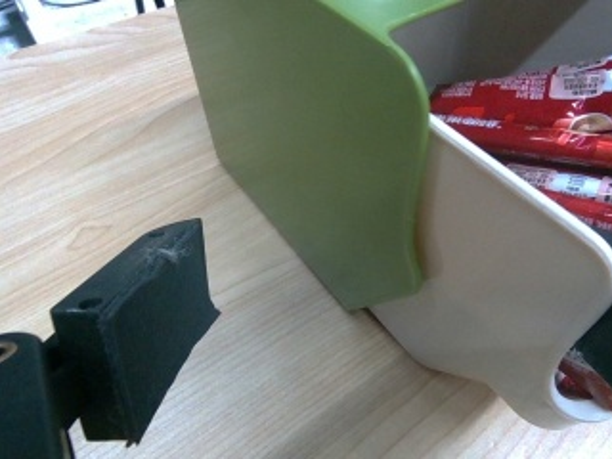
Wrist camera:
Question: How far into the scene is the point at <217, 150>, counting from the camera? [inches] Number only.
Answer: 9.2

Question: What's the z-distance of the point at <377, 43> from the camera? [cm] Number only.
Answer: 8.1

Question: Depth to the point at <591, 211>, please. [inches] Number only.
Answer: 3.6

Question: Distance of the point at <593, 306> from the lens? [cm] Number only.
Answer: 6.8

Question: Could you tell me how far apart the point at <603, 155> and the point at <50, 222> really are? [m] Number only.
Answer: 0.239

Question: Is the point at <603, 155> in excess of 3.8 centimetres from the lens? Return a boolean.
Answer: true

